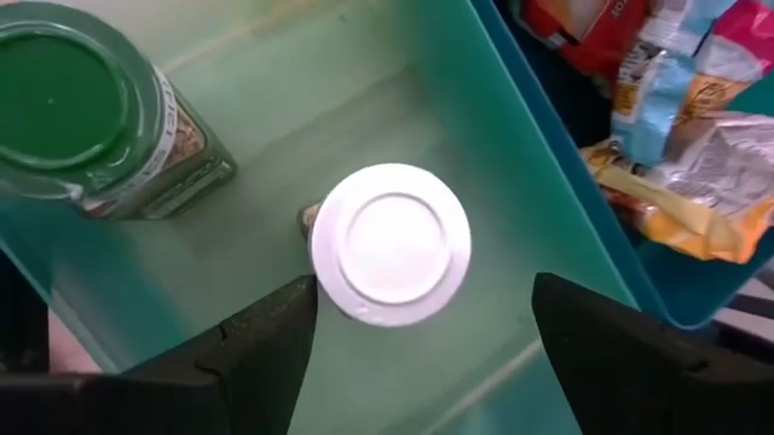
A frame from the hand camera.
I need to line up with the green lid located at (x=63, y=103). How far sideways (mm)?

For the green lid located at (x=63, y=103): 84 millimetres to the left.

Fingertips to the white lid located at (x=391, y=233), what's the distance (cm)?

The white lid located at (x=391, y=233) is 1.8 centimetres away.

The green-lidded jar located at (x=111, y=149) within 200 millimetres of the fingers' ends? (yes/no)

yes

